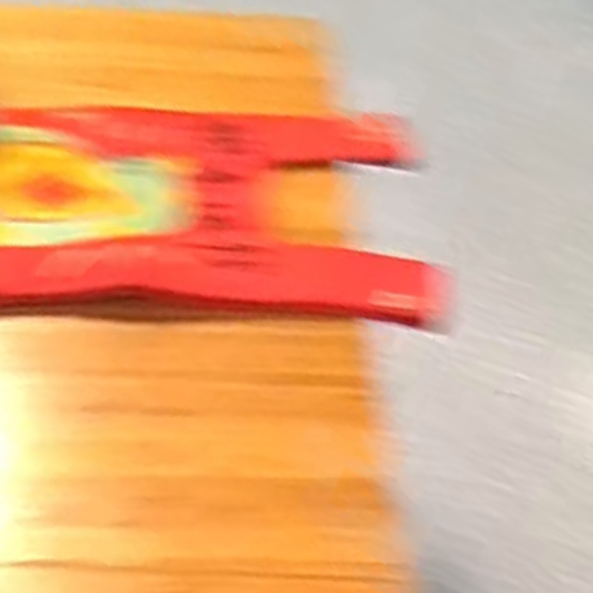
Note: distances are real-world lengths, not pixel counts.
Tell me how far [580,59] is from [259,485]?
4.945 ft

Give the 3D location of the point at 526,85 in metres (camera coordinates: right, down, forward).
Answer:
(0.426, -0.391, 1.856)

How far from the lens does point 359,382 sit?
2.113 ft

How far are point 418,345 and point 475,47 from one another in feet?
2.539

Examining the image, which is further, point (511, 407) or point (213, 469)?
point (511, 407)

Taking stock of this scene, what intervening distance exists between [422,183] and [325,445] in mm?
1196

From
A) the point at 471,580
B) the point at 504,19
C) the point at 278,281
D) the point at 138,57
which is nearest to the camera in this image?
the point at 278,281

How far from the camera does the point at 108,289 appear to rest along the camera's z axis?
664 mm

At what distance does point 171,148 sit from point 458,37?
4.273 ft

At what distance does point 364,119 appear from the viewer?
2.614 ft

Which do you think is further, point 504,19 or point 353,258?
point 504,19

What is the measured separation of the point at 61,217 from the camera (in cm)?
72.7

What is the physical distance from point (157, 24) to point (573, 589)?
0.749m

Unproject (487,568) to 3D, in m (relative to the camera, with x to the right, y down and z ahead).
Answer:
(0.213, 0.304, 1.109)

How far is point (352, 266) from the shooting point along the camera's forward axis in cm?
68.5

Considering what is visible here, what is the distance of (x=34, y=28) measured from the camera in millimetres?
821

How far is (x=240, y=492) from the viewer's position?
578 mm

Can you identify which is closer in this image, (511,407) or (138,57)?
(138,57)

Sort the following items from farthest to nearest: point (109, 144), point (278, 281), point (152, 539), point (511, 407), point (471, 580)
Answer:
point (511, 407), point (471, 580), point (109, 144), point (278, 281), point (152, 539)

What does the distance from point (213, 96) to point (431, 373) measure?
0.585 meters

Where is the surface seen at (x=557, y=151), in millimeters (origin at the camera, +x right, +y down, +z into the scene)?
(463, -257, 1778)

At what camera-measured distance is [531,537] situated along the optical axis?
1146 millimetres

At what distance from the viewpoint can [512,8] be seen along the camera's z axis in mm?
1983
